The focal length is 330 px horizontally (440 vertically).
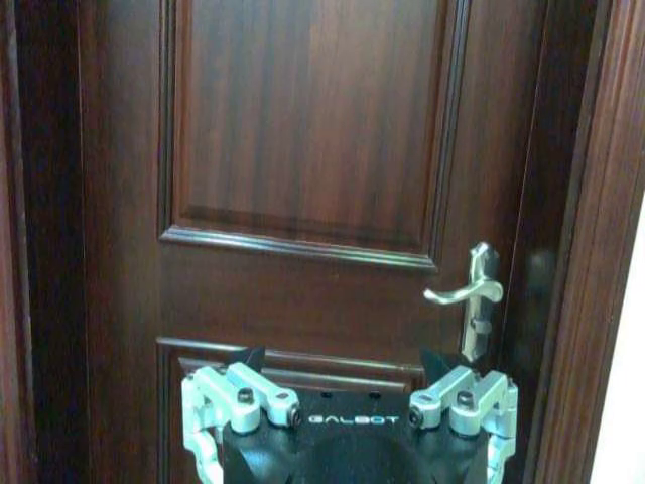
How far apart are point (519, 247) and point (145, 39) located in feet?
2.003

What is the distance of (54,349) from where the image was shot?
1.567 ft

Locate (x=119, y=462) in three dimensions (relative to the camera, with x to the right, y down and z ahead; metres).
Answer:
(-0.363, 0.284, 0.570)

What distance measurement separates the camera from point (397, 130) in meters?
0.507

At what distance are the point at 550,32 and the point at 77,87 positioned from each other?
0.689 metres

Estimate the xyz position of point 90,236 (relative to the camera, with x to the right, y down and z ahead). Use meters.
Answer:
(-0.374, -0.010, 0.516)

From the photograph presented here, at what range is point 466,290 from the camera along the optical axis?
0.488 m

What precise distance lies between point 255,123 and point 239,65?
2.68 inches

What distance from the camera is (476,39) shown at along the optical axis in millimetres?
489

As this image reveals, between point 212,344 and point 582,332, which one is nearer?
point 582,332

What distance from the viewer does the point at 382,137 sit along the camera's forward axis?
1.668 feet

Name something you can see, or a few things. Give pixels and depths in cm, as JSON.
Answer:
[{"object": "silver handle", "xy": [470, 295], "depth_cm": 48.9}]

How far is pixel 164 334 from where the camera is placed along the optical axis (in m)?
0.540

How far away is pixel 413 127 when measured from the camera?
506 mm

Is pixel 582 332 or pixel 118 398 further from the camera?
pixel 118 398

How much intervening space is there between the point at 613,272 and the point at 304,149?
0.427 metres

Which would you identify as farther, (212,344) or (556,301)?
(212,344)

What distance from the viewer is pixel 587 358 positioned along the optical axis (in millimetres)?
424
